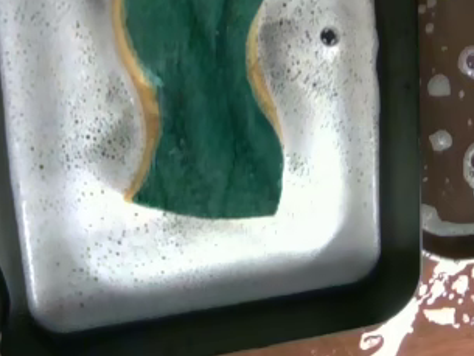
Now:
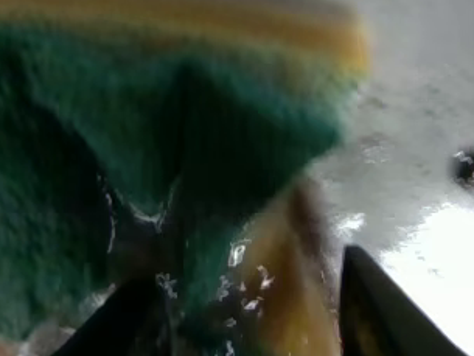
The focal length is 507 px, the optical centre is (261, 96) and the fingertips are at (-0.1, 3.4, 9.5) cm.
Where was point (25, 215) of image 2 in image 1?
[179, 28]
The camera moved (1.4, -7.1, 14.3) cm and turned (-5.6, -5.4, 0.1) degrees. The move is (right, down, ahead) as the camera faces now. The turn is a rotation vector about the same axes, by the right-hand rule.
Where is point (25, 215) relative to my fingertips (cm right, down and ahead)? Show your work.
In image 1: (179, 28)
Lens distortion: small
Without the rotation = (179, 28) rotated by (5.6, 5.4, -0.1) degrees = (226, -22)
Parallax in y = -22 - 215 = -237 px
Pixels from centre = -22 - 96 = -118 px
Depth = (focal length × move down - pixels from centre × move ahead) / parallax = (507 × (-7.1) - (-118) × 14.3) / (-237) = (-3599.7 - (-1687.4)) / (-237) = -1912.3 / (-237) = 8.1 cm
Right of the camera = (x - centre x) × depth / focal length = (25 - 261) × 8.1 / 507 = -3.8 cm
Down from the camera = (y - centre y) × depth / focal length = (215 - 96) × 8.1 / 507 = 1.9 cm
Offset = (right, down, depth) - fingertips = (-3.8, 1.9, 8.1) - (-0.1, 3.4, 9.5) = (-3.7, -1.5, -1.4) cm
Between the fingers? no
